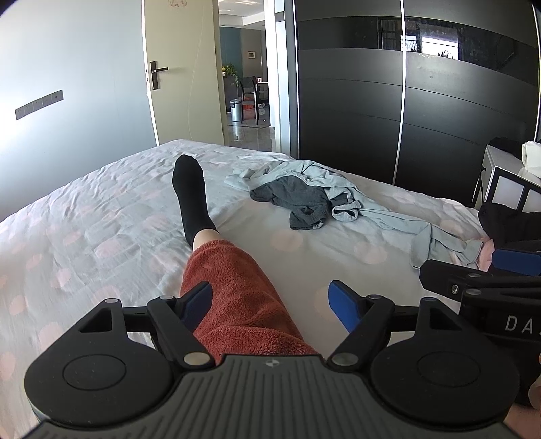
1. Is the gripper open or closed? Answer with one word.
Open
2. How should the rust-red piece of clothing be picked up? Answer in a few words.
Pinch a fold and lift gently.
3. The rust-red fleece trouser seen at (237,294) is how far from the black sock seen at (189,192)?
Approx. 280 millimetres
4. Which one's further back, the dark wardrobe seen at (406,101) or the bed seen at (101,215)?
The dark wardrobe
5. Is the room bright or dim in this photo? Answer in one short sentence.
The room is brightly lit.
